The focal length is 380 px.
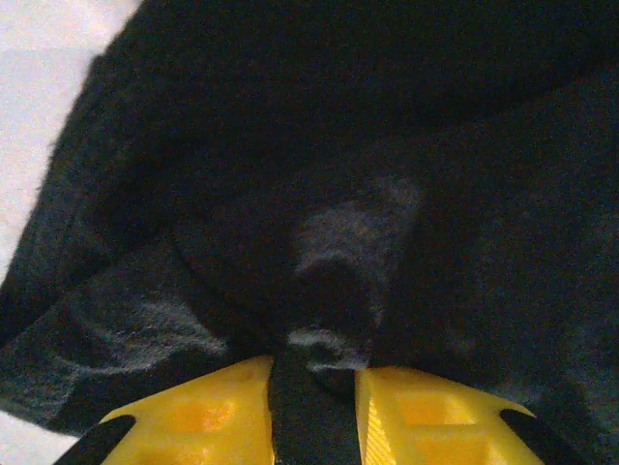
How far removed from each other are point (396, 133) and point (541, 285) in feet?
0.157

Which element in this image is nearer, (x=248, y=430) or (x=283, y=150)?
(x=248, y=430)

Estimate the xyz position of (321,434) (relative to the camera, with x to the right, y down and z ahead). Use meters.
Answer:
(0.003, 0.051, 0.096)

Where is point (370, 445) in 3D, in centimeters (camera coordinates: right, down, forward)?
(1.2, 4.1, 7.3)

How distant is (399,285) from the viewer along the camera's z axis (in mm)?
84

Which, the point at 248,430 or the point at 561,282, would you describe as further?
the point at 561,282

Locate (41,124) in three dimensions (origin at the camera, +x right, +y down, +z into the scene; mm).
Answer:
(-57, -23, 80)

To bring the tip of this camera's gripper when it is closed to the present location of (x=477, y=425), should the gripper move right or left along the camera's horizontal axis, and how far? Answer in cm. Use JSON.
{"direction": "right", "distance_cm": 2.5}

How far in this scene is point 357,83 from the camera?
0.075m

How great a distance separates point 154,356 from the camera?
96mm

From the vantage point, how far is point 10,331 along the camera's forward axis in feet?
0.360

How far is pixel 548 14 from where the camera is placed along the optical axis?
6.6 cm

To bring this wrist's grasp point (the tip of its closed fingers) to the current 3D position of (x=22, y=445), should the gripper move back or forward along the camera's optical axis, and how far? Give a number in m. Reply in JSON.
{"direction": "forward", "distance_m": 0.043}

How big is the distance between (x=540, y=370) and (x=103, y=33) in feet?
0.391

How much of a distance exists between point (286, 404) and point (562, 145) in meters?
0.084

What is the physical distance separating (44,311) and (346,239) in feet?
0.293

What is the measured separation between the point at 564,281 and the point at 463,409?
0.134 feet

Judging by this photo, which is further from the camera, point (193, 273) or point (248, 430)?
point (193, 273)

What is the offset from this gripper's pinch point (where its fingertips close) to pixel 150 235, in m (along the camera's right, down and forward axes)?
(-0.041, -0.034, 0.001)

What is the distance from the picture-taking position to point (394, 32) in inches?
2.73

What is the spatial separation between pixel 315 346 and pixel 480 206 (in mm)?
48

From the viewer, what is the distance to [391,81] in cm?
7.4

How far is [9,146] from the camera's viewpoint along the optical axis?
0.084m

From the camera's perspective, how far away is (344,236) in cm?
8.4

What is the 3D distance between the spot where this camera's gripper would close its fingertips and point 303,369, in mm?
4
